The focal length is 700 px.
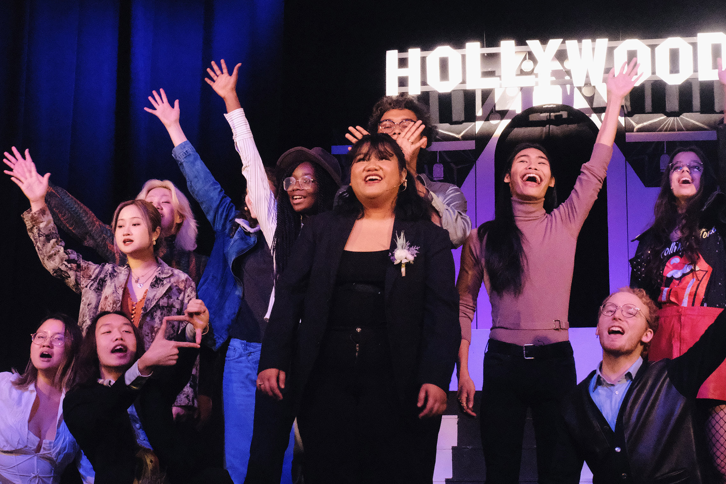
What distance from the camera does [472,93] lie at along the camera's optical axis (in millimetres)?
4894

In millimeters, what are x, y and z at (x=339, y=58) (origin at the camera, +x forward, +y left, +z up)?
(4666, 159, 1220)

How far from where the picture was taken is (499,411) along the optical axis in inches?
104

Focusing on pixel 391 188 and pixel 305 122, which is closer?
pixel 391 188

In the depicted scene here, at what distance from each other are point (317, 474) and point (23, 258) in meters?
2.46

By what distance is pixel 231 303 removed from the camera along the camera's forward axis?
326 cm

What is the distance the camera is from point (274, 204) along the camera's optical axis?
3.11 m

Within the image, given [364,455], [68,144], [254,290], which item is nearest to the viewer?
[364,455]

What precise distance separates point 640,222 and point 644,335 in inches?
83.7

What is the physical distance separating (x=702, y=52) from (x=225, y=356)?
140 inches

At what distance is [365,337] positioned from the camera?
7.07 ft

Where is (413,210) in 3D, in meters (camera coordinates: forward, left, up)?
(2.41, -0.17, 0.11)

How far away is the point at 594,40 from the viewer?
463 cm

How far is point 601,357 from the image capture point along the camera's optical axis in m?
4.28

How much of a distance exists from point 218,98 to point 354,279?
2.39 meters

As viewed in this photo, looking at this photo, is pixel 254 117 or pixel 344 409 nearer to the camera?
pixel 344 409

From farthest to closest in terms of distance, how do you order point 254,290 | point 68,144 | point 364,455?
point 68,144 > point 254,290 > point 364,455

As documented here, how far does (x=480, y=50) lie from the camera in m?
4.70

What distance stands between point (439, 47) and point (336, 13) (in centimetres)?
72

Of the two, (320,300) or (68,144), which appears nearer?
(320,300)

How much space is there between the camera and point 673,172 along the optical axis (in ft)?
10.4

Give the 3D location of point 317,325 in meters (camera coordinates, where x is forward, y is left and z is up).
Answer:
(2.18, 0.14, -0.26)

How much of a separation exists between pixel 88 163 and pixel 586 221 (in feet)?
10.3
